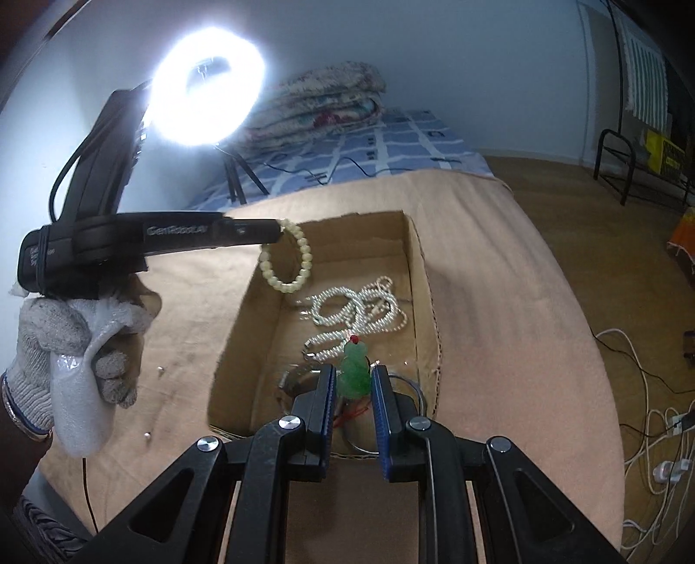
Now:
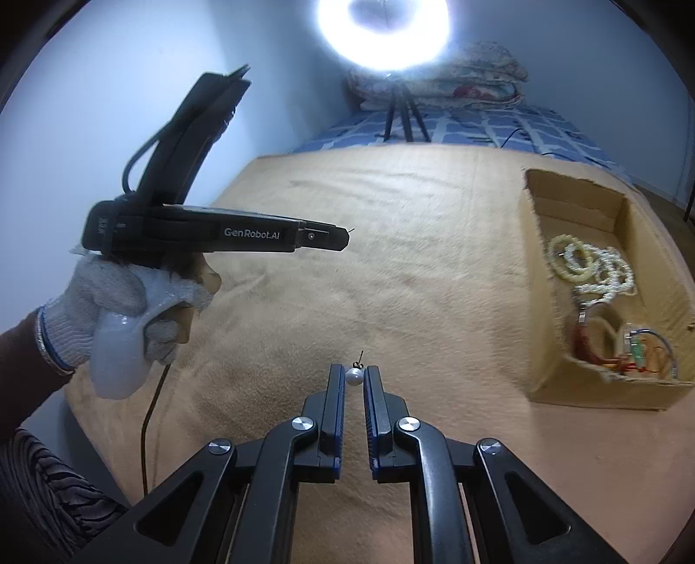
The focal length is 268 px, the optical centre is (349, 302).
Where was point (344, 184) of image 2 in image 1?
[181, 268]
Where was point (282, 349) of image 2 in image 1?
[132, 415]
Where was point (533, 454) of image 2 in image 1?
hidden
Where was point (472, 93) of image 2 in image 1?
[331, 120]
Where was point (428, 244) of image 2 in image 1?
[211, 322]
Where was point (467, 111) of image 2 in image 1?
[326, 140]
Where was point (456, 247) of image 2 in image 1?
[228, 321]
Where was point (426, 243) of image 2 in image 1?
[210, 322]
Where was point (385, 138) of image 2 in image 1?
[232, 199]
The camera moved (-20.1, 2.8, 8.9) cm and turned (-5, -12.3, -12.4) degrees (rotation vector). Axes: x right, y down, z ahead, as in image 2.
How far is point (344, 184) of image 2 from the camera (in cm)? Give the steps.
In image 1: (181, 268)
Lens distortion: too large to triangulate
Depth ≈ 42.6 cm
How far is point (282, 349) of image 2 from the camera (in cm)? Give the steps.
In image 1: (132, 415)
Lens distortion: too large to triangulate
Depth ≈ 23.6 cm
